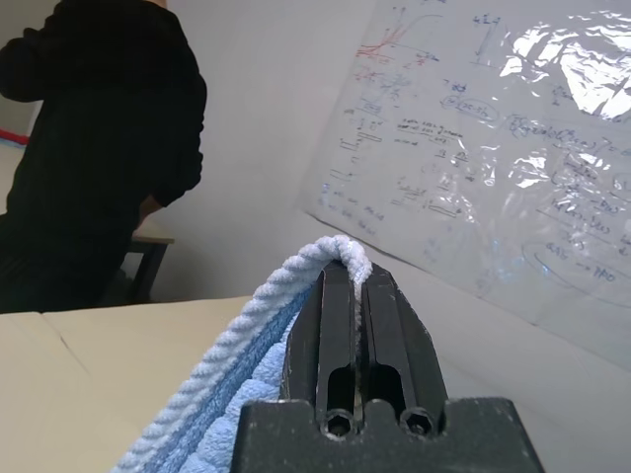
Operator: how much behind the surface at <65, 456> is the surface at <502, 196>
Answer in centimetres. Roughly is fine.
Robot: 77
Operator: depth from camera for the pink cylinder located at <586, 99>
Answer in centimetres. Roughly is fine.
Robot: Not visible.
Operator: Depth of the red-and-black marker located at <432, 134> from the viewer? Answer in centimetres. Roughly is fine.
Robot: Not found.
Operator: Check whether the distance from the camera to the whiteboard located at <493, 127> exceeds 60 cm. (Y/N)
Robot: Y.
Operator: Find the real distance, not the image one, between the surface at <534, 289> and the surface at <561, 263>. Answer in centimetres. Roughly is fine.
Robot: 11
